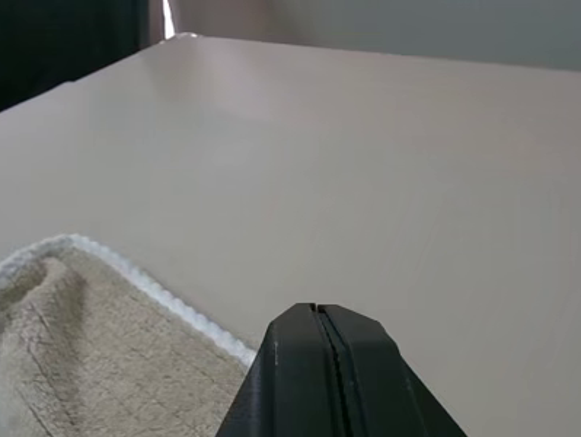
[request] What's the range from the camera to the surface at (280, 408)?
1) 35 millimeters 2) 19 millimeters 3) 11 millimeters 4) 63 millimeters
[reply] 4
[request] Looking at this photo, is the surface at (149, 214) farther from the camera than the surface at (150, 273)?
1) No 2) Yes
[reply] 2
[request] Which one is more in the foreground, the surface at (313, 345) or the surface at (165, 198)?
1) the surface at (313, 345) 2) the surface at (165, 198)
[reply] 1
